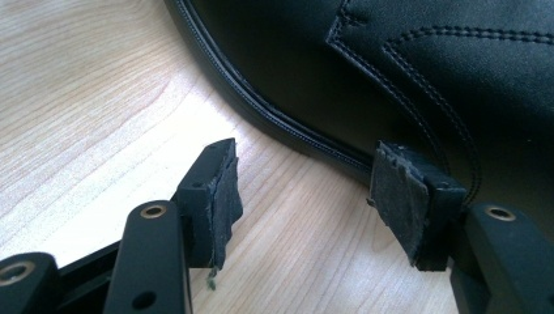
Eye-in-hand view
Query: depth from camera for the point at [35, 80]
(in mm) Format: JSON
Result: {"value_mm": 121}
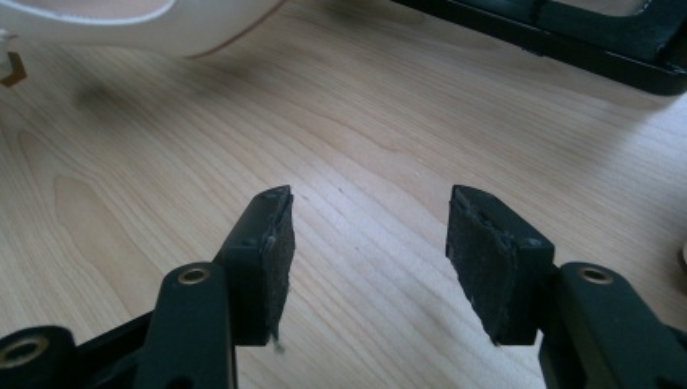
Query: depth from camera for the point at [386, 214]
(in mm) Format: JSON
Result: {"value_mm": 162}
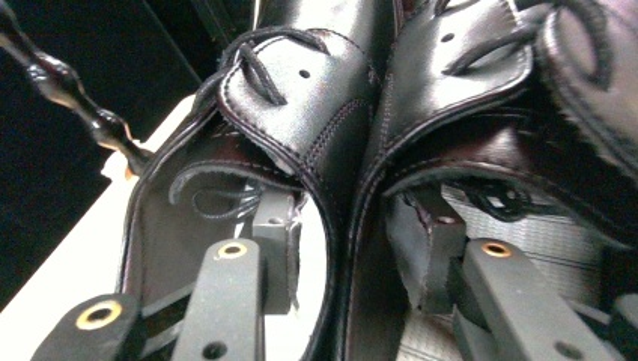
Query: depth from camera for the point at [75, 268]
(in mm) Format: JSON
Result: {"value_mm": 385}
